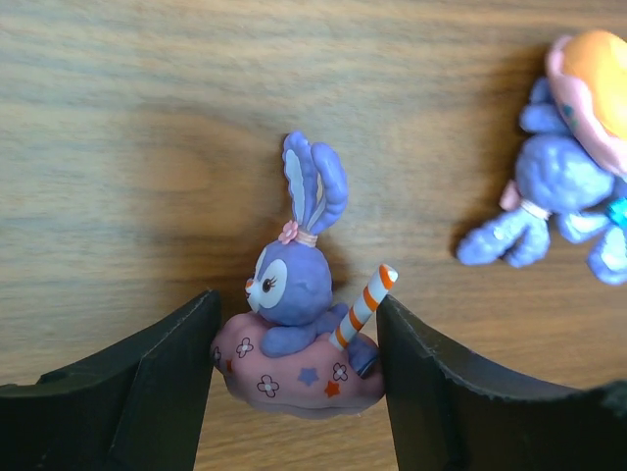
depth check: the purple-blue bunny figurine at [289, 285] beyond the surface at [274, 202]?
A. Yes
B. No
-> B
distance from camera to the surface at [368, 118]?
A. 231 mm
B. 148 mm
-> B
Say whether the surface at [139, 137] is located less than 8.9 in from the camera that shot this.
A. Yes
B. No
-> A
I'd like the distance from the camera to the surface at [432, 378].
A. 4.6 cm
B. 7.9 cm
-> B
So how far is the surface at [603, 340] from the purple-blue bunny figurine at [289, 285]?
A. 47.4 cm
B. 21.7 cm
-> B
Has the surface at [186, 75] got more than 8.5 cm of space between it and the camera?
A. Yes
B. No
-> A
